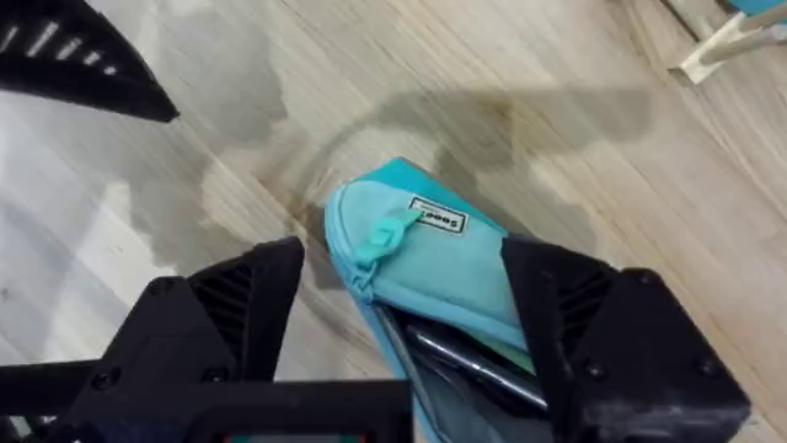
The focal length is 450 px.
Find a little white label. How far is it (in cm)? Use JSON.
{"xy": [440, 217], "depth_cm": 25.1}
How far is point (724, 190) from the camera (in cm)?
27.8
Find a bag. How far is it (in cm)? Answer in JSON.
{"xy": [413, 241], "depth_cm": 23.0}
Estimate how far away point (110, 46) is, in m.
0.159
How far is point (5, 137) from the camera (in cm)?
31.1
